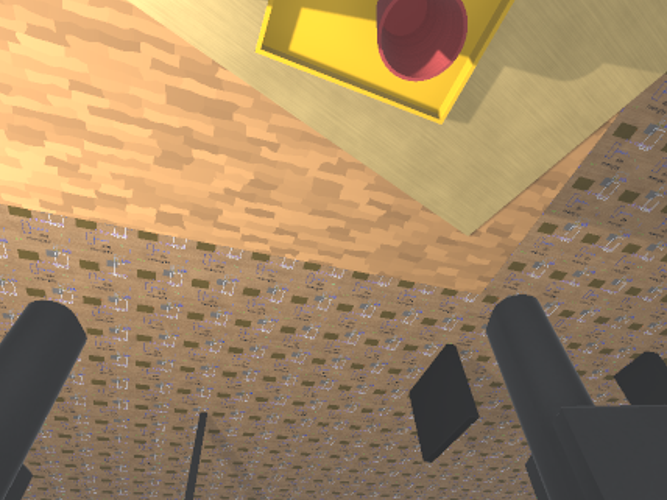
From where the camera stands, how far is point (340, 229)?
0.587 metres

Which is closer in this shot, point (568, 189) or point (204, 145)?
point (204, 145)

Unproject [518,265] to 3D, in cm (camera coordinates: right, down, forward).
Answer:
(76.6, 6.7, 178.8)

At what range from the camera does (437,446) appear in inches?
78.92

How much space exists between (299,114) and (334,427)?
8.071ft

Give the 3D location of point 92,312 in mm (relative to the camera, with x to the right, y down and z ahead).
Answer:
(-1017, 266, 1816)

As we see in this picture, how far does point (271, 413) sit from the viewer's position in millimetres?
2450

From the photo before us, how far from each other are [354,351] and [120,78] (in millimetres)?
1823

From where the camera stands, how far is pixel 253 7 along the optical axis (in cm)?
40.7

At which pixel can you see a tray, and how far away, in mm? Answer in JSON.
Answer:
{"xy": [342, 25], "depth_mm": 419}

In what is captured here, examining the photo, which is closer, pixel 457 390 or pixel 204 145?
pixel 204 145

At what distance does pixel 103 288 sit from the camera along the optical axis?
68.18 inches

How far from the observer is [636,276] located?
1.876 meters

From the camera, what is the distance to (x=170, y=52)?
1.412 feet

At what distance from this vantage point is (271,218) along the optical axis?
0.569m

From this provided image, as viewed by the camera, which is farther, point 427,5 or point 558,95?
point 558,95

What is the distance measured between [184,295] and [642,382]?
2334 millimetres

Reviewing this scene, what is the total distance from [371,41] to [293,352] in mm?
1815

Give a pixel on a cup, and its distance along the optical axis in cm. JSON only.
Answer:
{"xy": [419, 28], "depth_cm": 41.7}
